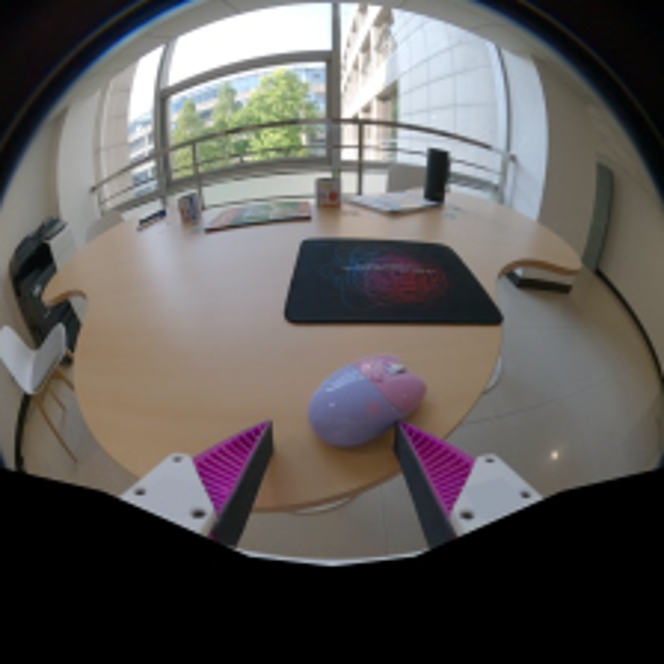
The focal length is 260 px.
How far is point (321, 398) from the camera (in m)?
0.186
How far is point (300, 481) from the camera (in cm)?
16.8
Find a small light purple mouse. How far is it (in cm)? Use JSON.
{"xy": [366, 398], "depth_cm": 17.6}
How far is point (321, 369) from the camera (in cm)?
25.0
